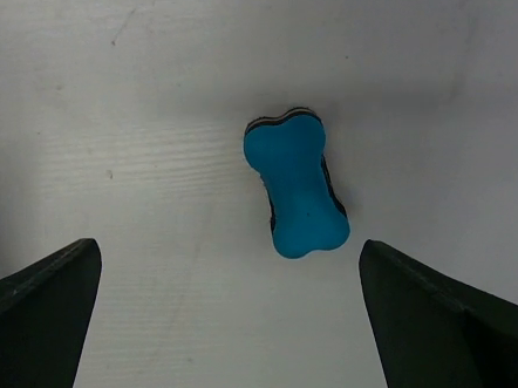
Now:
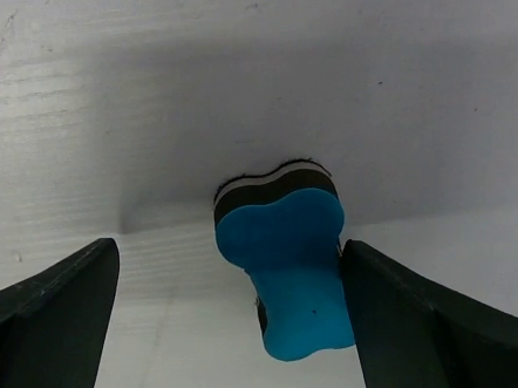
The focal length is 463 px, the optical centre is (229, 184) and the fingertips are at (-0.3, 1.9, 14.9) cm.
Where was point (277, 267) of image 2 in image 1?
[283, 174]
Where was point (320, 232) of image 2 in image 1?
[311, 148]
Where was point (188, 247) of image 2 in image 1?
[223, 170]
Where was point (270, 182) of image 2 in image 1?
[280, 119]
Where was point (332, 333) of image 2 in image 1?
[322, 236]
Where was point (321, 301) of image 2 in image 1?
[313, 206]
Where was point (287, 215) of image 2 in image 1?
[289, 133]
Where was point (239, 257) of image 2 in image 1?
[258, 163]
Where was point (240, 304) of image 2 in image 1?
[259, 223]
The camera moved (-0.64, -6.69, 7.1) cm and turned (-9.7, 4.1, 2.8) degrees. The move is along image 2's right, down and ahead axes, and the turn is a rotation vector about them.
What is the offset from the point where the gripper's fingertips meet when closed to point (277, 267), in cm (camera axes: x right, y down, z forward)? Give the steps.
Match in image 1: (283, 174)
Lens distortion: small
Corrected for the turn = (283, 174) rotated by (9.7, -4.1, -2.8) degrees = (248, 93)
Parallax in y = 93 - 267 = -174 px
Pixels from centre = 93 - 184 = -91 px
Depth = (focal length * move down - pixels from centre * move ahead) / parallax = (463 * (-6.69) - (-91) * 7.1) / (-174) = (-3097.47 - (-646.1)) / (-174) = -2451.37 / (-174) = 14.1 cm
Right of the camera = (x - centre x) * depth / focal length = (277 - 229) * 14.1 / 463 = 1.5 cm
Down from the camera = (y - centre y) * depth / focal length = (267 - 184) * 14.1 / 463 = 2.5 cm
Offset = (right, down, depth) - fingertips = (1.5, 2.5, 14.1) - (-0.3, 1.9, 14.9) = (1.8, 0.6, -0.8) cm
Is that point where the fingertips would close? yes
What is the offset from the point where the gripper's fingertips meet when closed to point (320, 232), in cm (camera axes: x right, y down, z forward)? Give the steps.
Match in image 1: (311, 148)
Lens distortion: small
Corrected for the turn = (311, 148) rotated by (9.7, -4.1, -2.8) degrees = (275, 65)
Parallax in y = 65 - 232 = -167 px
Pixels from centre = 65 - 184 = -119 px
Depth = (focal length * move down - pixels from centre * move ahead) / parallax = (463 * (-6.69) - (-119) * 7.1) / (-167) = (-3097.47 - (-844.9)) / (-167) = -2252.57 / (-167) = 13.5 cm
Right of the camera = (x - centre x) * depth / focal length = (320 - 229) * 13.5 / 463 = 2.7 cm
Down from the camera = (y - centre y) * depth / focal length = (232 - 184) * 13.5 / 463 = 1.4 cm
Offset = (right, down, depth) - fingertips = (2.7, 1.4, 13.5) - (-0.3, 1.9, 14.9) = (3.0, -0.5, -1.4) cm
Is that point where the fingertips would close? maybe
